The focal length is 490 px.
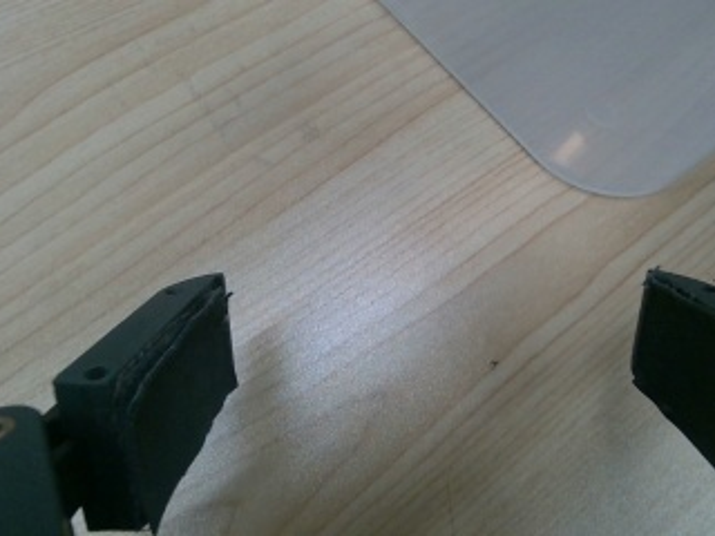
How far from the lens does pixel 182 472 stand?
77 millimetres

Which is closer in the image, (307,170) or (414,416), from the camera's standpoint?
(414,416)

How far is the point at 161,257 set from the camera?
0.415ft

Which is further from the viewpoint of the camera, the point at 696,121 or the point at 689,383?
the point at 696,121

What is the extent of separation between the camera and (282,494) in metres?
0.108

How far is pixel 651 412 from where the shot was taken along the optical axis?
0.369 ft

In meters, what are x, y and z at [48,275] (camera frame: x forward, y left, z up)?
(0.125, 0.078, -0.002)

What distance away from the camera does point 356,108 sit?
5.57 inches

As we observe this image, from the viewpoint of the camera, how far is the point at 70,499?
0.207ft

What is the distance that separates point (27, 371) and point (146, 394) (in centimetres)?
7.1

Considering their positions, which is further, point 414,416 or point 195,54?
point 195,54

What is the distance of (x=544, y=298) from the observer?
4.80 inches

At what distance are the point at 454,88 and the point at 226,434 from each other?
0.114 meters

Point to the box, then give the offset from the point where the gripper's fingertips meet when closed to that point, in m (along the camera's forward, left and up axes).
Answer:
(624, 90), offset (0.030, -0.065, 0.060)

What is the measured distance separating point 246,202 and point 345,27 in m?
0.066

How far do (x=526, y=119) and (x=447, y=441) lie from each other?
0.093 m

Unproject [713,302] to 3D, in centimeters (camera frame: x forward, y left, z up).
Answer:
(7.4, -5.7, -0.6)

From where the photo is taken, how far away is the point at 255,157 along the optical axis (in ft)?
0.447
